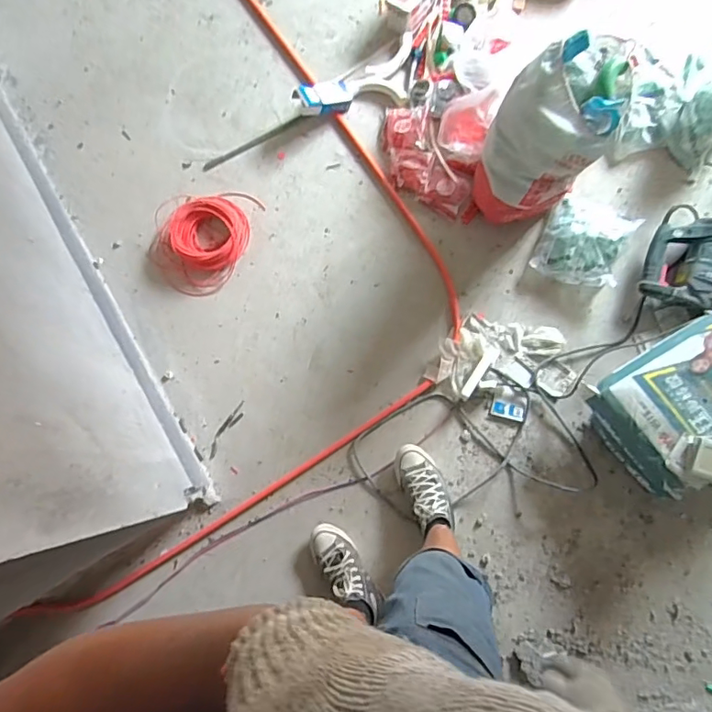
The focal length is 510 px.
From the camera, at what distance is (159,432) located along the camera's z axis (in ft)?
4.260

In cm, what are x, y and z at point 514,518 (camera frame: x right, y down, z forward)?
(41.5, 42.7, 134.9)

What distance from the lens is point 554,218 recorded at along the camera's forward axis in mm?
1458

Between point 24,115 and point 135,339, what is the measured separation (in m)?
0.917

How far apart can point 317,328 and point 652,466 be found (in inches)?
36.28

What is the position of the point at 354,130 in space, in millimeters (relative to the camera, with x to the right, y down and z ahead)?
(-4, -700, 1599)

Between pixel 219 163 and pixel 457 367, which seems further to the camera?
pixel 219 163

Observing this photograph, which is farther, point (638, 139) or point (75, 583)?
point (638, 139)

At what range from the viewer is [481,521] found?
1.352 meters

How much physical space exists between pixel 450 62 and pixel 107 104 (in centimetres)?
112.2

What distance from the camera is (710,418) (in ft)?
3.921

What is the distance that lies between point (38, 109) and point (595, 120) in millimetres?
1710

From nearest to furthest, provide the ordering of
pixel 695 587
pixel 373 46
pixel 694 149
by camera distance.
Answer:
pixel 695 587 → pixel 694 149 → pixel 373 46

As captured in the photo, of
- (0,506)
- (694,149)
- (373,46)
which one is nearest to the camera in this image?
(0,506)

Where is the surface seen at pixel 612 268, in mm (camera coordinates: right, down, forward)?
(718, -245, 1441)

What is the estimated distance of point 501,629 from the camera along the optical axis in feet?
4.257

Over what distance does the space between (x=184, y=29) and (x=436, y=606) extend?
1.895 meters

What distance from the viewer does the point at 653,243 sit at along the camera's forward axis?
4.679 feet

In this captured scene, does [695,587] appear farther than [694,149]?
No

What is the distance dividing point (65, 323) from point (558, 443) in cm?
125.8

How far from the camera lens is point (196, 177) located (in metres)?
1.617

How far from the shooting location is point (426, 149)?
1551 mm

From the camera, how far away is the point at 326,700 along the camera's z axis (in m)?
0.154
